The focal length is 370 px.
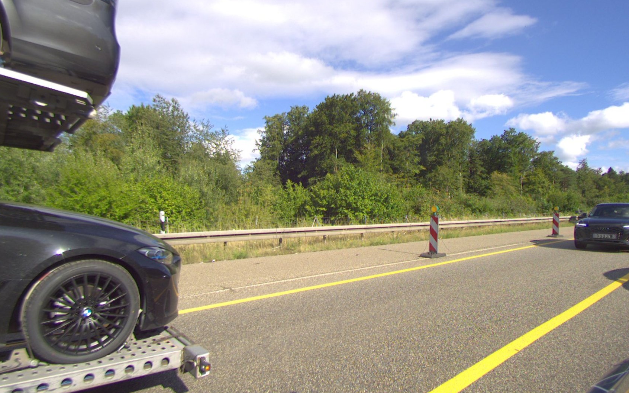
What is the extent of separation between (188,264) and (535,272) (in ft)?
26.4

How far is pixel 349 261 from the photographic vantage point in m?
9.62

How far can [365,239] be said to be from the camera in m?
14.3

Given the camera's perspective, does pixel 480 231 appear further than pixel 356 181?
No

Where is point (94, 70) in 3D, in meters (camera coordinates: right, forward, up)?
(-1.50, 2.50, 0.82)

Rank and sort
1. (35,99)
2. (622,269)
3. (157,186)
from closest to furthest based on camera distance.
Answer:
(35,99), (622,269), (157,186)

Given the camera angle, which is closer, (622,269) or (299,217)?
(622,269)

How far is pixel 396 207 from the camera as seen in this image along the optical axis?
27.3 m

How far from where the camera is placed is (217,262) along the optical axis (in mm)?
9164

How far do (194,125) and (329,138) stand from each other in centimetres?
2944

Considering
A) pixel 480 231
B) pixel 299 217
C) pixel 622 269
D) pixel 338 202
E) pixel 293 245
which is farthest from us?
pixel 299 217

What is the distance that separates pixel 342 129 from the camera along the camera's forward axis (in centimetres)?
6939

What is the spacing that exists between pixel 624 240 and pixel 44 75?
50.7 feet

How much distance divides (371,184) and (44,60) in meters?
23.8

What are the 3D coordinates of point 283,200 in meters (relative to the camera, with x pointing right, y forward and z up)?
(-2.37, 27.86, -0.33)

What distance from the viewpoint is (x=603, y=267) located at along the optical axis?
9068 mm

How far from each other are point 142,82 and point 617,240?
49.0 ft

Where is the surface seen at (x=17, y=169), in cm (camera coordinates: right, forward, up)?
(-1651, 2021, 143)

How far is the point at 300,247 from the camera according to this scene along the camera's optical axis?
11.9 meters

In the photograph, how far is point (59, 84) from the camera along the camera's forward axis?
100 inches

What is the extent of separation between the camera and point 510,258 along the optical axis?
10520mm

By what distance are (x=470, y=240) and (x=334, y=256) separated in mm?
8109

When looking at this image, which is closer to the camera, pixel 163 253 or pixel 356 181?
pixel 163 253
